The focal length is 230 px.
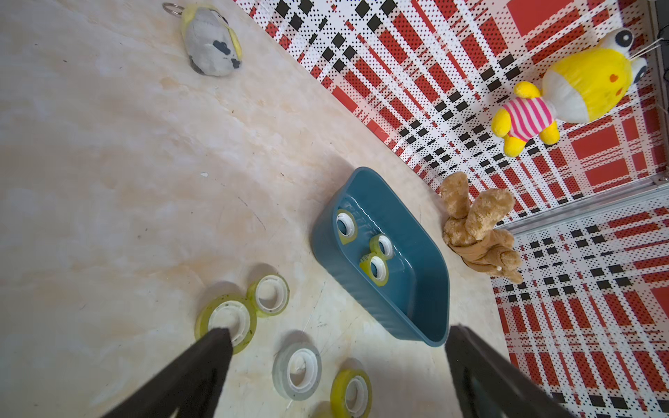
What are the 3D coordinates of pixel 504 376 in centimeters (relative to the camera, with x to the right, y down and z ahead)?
(4.8, 4.6, 6.7)

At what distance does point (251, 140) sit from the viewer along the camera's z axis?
31.5 centimetres

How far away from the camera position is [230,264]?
24.0 centimetres

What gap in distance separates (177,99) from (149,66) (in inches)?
1.65

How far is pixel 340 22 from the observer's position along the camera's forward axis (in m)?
0.447

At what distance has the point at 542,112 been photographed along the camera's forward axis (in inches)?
16.75

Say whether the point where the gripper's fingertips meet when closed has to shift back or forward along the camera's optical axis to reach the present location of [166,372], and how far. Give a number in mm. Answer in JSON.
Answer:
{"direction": "back", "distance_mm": 26}

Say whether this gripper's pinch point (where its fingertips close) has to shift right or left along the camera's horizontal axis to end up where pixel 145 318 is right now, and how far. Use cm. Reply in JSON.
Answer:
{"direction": "left", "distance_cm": 15.0}

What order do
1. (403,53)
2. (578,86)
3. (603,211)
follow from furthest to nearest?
(603,211) → (403,53) → (578,86)

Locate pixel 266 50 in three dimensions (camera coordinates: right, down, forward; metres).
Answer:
(-0.124, -0.256, 0.412)

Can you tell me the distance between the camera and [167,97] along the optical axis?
260 mm

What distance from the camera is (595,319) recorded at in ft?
1.909

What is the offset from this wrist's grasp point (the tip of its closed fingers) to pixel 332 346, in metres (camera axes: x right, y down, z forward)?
(-0.005, 0.109, 0.190)

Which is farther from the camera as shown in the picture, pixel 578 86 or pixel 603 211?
pixel 603 211

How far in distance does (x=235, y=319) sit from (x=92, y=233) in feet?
0.427

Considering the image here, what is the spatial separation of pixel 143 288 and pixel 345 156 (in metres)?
0.351

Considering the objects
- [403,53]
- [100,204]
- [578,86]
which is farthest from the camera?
[403,53]

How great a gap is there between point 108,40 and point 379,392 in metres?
0.489

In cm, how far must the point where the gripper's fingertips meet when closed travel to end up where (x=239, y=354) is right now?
17.1

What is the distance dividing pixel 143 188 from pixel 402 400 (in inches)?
15.57

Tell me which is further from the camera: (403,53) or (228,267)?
(403,53)

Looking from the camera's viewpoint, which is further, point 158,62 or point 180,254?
point 158,62

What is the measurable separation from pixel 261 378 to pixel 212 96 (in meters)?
0.307

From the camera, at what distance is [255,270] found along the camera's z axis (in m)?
0.255

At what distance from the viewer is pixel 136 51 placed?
0.843 ft

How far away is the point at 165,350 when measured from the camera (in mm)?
184

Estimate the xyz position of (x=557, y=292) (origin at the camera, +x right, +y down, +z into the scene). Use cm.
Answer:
(62.2, 22.7, 66.0)
